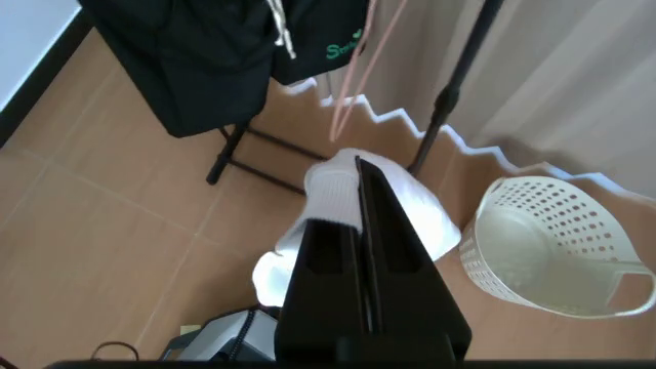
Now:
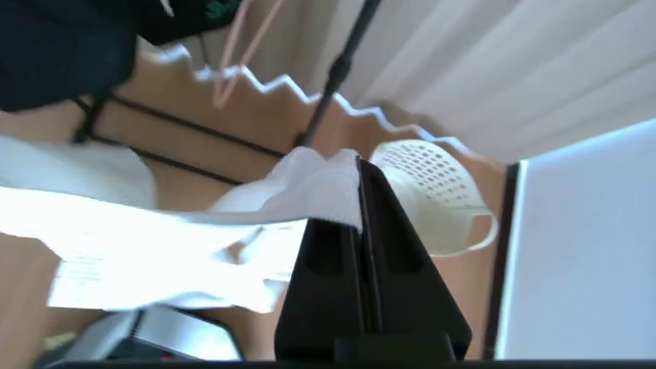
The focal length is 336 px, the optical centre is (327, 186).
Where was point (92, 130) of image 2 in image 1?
[232, 157]
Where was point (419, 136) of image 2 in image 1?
[550, 174]
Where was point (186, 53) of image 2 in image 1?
[311, 91]
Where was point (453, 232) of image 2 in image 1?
[592, 289]
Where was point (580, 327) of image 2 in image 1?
out of view
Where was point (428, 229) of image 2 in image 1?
[558, 281]
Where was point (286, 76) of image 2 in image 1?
[401, 110]
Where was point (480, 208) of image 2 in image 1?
[633, 264]
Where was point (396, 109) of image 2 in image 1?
[521, 146]
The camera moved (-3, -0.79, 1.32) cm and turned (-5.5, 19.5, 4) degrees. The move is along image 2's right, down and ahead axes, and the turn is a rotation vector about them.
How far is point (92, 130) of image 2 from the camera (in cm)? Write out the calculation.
In image 1: (232, 157)
Lens distortion: small
Without the rotation = (232, 157) rotated by (5.5, -19.5, -4) degrees = (83, 128)
Parallax in x = 83 - 92 = -9 px, too small to triangulate
Depth ≈ 122.9 cm
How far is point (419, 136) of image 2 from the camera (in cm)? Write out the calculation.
In image 1: (550, 174)
Lens distortion: small
Without the rotation = (550, 174) rotated by (5.5, -19.5, -4) degrees = (410, 135)
Parallax in x = 410 - 419 = -9 px, too small to triangulate
Depth ≈ 154.8 cm
